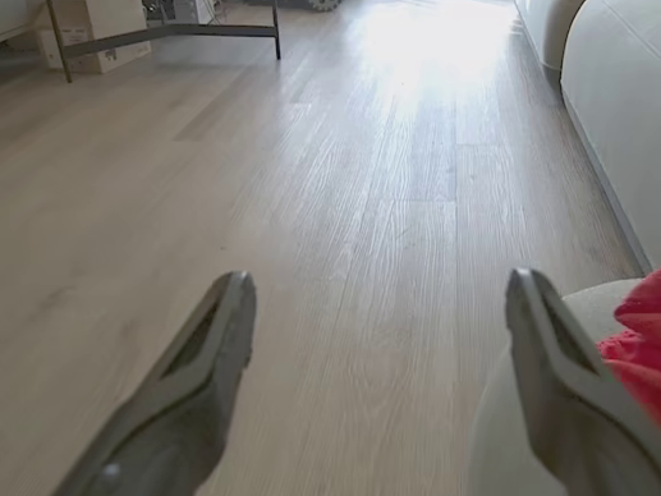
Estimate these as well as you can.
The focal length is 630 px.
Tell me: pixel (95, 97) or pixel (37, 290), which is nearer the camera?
pixel (37, 290)
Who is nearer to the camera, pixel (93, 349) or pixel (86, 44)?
pixel (93, 349)
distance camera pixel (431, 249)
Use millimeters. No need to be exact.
1153
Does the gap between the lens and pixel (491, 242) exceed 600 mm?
Yes.
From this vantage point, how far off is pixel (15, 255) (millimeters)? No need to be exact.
1244
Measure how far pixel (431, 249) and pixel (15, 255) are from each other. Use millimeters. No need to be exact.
777
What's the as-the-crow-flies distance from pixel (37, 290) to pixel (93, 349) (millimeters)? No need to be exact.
227
